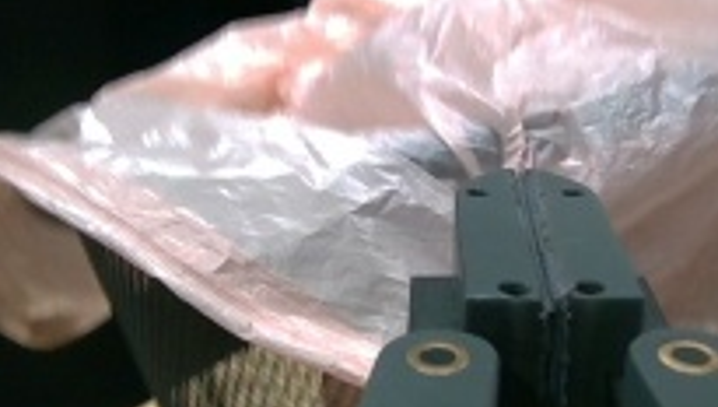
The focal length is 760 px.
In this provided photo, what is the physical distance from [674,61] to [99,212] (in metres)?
0.139

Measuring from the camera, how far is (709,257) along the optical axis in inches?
6.52

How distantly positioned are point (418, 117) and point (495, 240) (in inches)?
3.85

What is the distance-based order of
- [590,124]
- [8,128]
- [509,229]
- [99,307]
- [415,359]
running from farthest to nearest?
[8,128] > [99,307] > [590,124] > [509,229] > [415,359]

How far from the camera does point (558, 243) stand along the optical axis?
0.092 metres

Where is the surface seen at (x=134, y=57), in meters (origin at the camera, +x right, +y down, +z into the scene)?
(-0.412, -0.273, 1.476)

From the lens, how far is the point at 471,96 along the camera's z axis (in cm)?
18.6

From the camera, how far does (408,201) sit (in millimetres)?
173

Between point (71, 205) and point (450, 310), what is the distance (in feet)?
0.420

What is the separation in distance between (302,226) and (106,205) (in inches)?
1.97

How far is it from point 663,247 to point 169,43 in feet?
4.751

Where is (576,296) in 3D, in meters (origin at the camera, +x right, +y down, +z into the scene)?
(0.023, 0.010, 0.079)

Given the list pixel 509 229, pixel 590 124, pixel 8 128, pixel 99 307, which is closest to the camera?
pixel 509 229

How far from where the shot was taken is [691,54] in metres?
0.168

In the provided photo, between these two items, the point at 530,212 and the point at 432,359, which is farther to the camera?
the point at 530,212

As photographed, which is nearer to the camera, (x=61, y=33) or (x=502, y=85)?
(x=502, y=85)

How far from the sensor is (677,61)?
16.7 centimetres

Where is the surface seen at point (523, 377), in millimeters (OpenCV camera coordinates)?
(18, 19, 83)

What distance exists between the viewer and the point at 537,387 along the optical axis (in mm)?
83

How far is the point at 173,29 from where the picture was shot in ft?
4.944

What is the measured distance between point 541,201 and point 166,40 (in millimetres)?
1478

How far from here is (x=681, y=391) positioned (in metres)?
0.065
